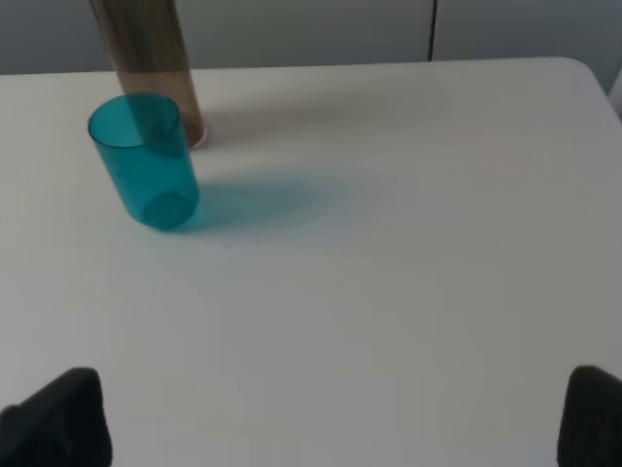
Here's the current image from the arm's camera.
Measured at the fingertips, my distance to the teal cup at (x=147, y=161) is 338 millimetres.
